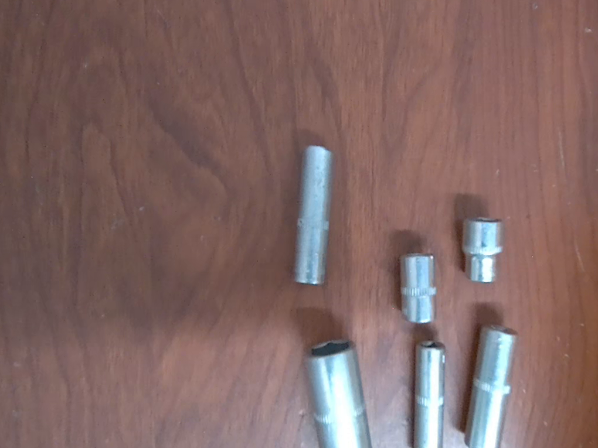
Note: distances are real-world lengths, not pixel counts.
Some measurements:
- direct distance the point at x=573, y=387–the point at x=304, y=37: 18.1 cm
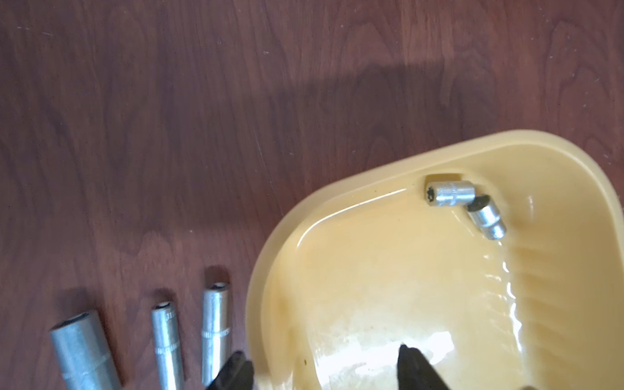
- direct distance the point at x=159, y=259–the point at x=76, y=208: 5.0 cm
